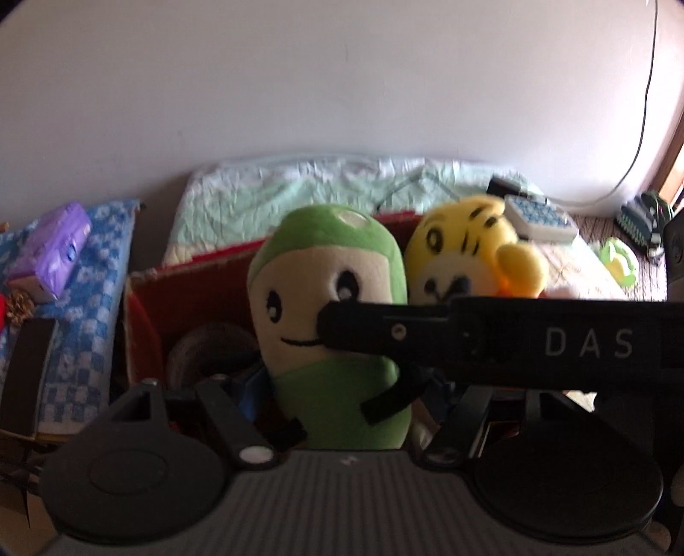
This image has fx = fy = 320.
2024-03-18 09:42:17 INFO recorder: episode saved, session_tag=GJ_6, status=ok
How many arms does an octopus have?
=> An octopus has eight arms.
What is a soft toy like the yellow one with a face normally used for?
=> It is normally used for playing with or cuddling.
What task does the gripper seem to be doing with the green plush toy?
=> It seems to be picking up the green plush toy from a red box or putting it in there.
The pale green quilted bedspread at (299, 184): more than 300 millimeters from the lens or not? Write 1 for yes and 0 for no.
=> 1
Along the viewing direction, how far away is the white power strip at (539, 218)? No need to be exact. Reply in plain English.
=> Looks like 511 millimeters.
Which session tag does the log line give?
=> The session tag is GJ_6.
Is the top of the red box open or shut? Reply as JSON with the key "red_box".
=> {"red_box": "open"}
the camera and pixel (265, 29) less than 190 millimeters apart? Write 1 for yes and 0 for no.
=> 0
